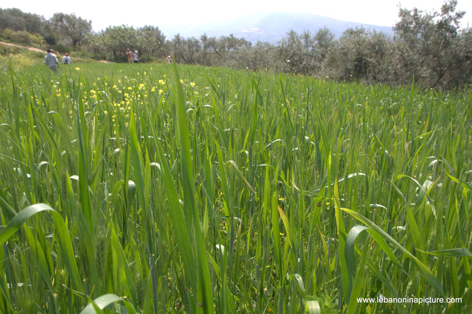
Tell me the distance from the camera to the green wheat ear at <100, 253>.
51.5 centimeters
Jaw opening for the green wheat ear at <100, 253>?
1.8 centimeters
